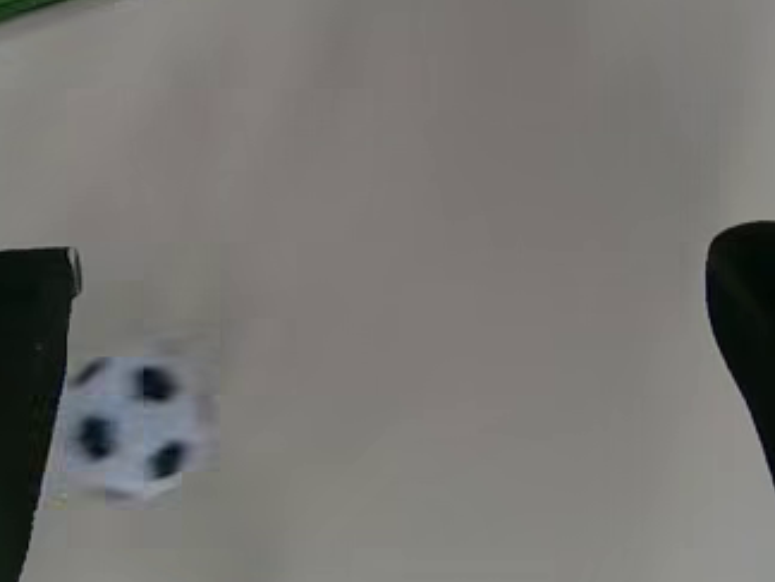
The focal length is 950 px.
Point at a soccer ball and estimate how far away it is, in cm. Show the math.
Position in the image: (130, 429)
Edge pixels: (115, 498), (151, 356)
Size in the image = √((151 - 115)² + (498 - 356)²) = 146 px
Actual size ≈ 2.2 cm
Distance = focal length × actual size / size in the image = 950 × 2.2 / 146 = 14.3 cm
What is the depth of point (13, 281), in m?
0.088
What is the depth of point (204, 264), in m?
0.169
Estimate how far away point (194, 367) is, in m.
0.161
